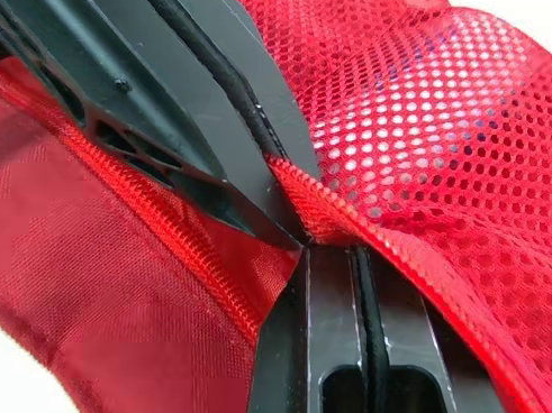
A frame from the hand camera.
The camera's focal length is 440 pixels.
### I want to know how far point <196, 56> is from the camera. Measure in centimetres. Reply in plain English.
The camera is separated from point <196, 56> by 9 cm.

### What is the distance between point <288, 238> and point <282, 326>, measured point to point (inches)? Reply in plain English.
Taking depth into account, point <288, 238> and point <282, 326> are 1 in apart.

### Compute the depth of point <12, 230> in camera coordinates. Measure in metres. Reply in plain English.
The camera sees point <12, 230> at a depth of 0.11 m.

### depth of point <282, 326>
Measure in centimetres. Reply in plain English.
From the lens, point <282, 326> is about 7 cm away.

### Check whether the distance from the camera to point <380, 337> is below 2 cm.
nope

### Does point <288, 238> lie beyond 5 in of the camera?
nope

